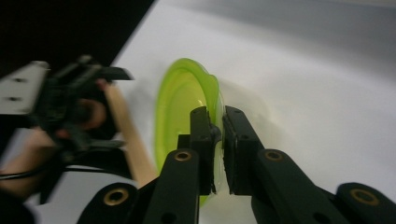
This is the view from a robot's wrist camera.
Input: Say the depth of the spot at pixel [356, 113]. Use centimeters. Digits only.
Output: 14.0
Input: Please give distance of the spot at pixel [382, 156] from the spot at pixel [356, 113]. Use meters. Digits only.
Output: 0.031
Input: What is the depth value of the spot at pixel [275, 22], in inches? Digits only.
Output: 8.5
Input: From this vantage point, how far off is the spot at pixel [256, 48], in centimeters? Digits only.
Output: 22.1
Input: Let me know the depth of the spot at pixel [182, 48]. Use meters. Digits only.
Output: 0.317
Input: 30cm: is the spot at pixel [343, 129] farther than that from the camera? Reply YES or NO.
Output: NO
